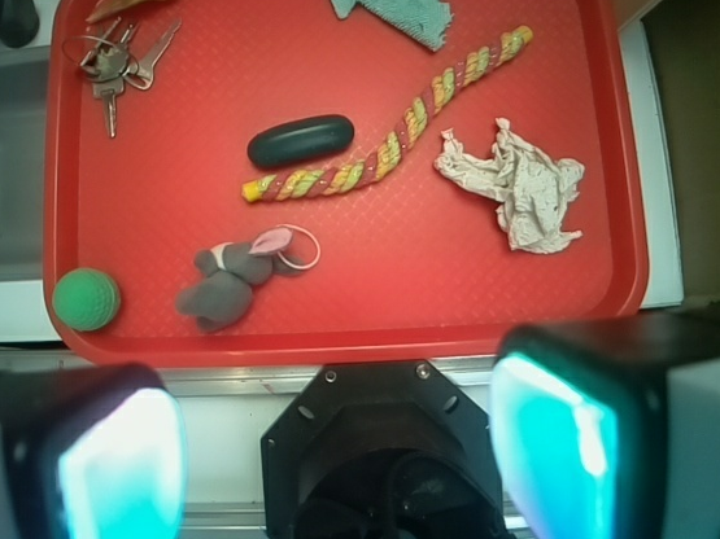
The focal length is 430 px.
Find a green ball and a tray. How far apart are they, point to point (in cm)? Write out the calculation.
Green ball: pixel (84, 297), depth ≈ 25.9 cm
Tray: pixel (337, 329), depth ≈ 28.9 cm
Difference in the image plane ≈ 15.9 cm
Depth difference = 28.9 - 25.9 = 3.0 cm
Straight-line distance = √(difference in the image plane² + depth difference²) = √(15.9² + 3.0²) = 16.2 cm
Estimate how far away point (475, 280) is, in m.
0.29
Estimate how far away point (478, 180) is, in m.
0.29
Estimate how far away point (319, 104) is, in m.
0.30
